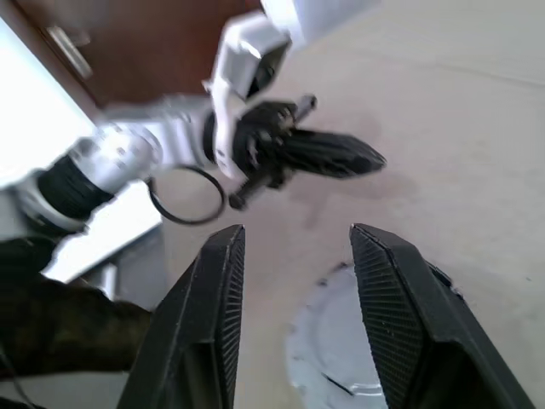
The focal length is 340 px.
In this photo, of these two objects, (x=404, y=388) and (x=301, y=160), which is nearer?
(x=404, y=388)

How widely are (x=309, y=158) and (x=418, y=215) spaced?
0.294ft

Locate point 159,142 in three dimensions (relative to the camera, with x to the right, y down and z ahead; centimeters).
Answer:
(-8.9, -5.0, 27.1)

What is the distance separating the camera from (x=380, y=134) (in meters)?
0.326

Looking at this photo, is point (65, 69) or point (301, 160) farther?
point (65, 69)

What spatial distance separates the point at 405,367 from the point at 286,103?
0.216 m

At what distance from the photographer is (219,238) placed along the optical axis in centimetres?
8.4

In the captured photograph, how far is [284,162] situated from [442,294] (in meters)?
0.186

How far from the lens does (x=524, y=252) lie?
19.2 cm

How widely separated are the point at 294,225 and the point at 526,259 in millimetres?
160

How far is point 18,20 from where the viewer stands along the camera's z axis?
0.818 metres

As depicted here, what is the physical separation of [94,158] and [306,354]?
212mm

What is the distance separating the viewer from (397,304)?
0.068 meters

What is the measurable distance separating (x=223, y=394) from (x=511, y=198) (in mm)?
232

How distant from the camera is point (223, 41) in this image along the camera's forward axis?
213mm

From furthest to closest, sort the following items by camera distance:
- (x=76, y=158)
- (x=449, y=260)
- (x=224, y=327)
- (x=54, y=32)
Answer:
(x=54, y=32) > (x=76, y=158) > (x=449, y=260) > (x=224, y=327)

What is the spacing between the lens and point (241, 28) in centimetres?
20.5

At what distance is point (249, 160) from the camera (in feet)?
0.804

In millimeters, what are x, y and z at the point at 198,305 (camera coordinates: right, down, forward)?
(-13, 19, 63)

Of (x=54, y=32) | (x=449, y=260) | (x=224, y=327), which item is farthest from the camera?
(x=54, y=32)

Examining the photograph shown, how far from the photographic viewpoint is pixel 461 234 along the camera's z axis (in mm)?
217

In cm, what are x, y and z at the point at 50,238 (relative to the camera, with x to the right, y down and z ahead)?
(-19.3, 2.9, 29.4)

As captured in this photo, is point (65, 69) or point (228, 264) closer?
point (228, 264)
